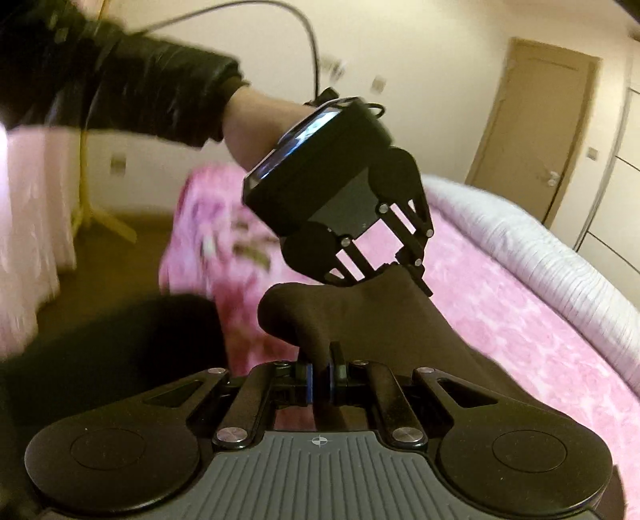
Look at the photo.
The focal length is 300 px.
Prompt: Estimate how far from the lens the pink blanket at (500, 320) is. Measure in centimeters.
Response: 42.6 cm or so.

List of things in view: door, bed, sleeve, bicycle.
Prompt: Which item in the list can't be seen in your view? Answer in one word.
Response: Bicycle

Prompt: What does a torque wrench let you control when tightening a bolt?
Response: How tightly it's turned

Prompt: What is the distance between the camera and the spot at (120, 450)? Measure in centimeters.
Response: Depth: 4.2 cm.

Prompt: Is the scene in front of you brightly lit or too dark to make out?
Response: Brightly lit

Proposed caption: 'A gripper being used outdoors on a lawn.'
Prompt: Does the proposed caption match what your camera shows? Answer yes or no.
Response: No

